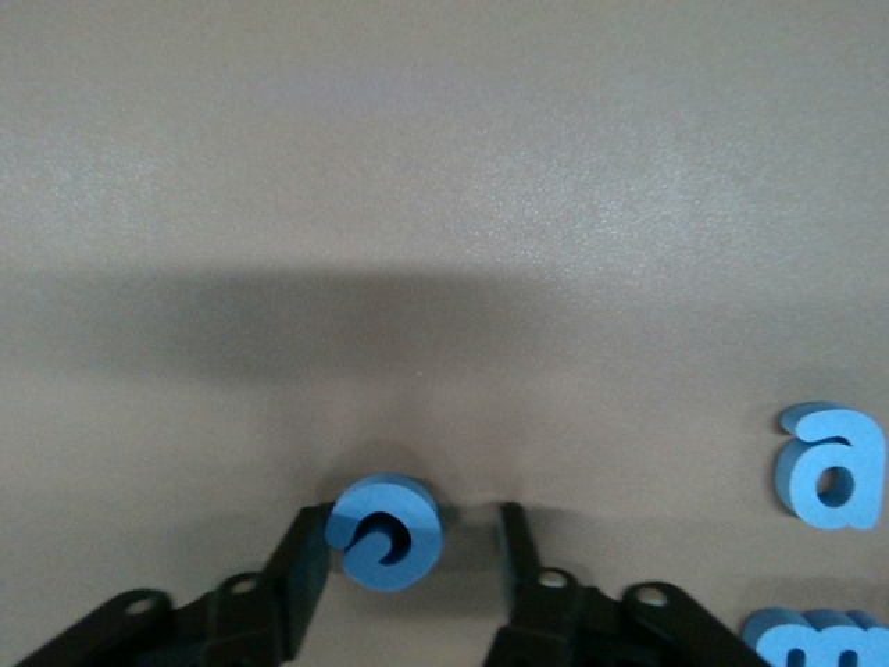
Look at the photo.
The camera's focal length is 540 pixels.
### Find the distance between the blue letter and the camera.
144 mm.

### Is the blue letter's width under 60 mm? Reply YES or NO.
YES.

